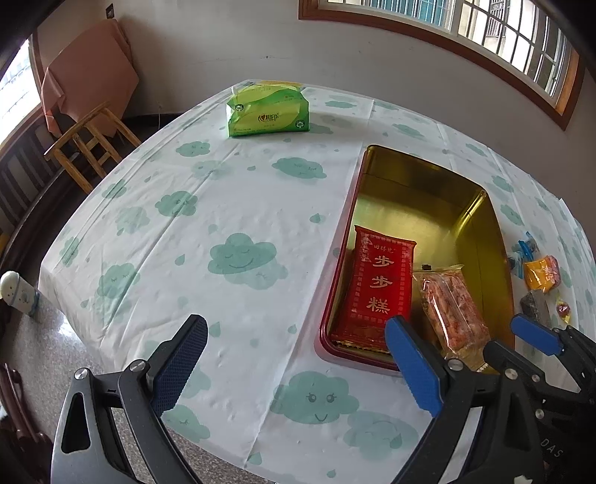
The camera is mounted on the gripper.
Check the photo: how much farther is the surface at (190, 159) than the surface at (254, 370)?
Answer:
5.7 inches.
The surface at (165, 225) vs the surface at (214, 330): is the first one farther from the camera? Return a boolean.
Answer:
True
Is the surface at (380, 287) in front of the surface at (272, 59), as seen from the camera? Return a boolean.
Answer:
True
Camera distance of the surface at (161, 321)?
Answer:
7.1 inches.
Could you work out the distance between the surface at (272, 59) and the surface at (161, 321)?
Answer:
55.0 inches.
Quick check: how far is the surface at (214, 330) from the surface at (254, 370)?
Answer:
1.9 inches.
